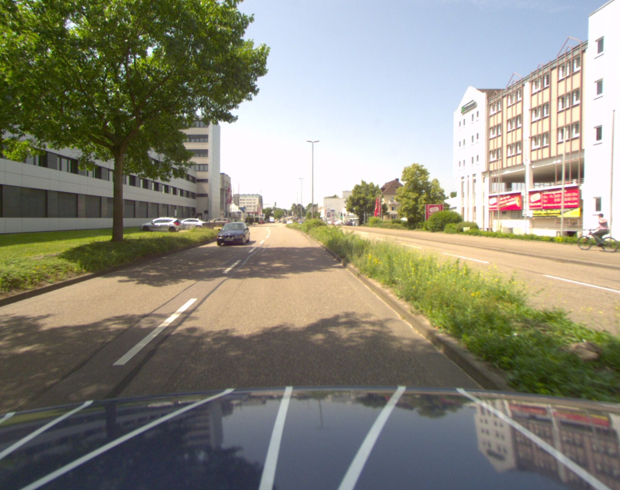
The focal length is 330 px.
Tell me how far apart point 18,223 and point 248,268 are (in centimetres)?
2171

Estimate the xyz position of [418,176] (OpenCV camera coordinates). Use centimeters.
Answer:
(1444, -938, 4558)

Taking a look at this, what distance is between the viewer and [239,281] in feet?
29.0

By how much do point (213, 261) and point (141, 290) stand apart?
5.17 metres

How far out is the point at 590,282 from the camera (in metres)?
9.86

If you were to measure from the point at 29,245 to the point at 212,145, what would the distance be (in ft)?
198

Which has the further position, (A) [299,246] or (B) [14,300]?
(A) [299,246]

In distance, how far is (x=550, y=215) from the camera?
33.3m

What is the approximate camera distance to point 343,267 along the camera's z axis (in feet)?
34.0

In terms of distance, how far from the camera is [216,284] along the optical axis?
8615 millimetres

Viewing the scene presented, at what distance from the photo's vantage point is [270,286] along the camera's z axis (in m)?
8.22

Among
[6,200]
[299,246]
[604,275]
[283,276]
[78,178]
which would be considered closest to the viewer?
[283,276]

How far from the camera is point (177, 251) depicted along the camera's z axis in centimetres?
1606

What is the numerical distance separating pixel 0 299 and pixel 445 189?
44.9 metres

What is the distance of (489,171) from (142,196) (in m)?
44.7

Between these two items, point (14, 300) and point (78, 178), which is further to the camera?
point (78, 178)

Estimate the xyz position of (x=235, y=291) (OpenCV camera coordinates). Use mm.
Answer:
(-1762, 1068, 7750)

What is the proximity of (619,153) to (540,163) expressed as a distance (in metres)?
12.6

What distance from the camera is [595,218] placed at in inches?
986

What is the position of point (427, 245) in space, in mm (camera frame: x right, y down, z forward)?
(7495, -53, 22118)

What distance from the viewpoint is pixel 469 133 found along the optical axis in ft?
152

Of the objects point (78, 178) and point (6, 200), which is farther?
point (78, 178)

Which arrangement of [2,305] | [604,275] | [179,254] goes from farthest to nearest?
[179,254] → [604,275] → [2,305]
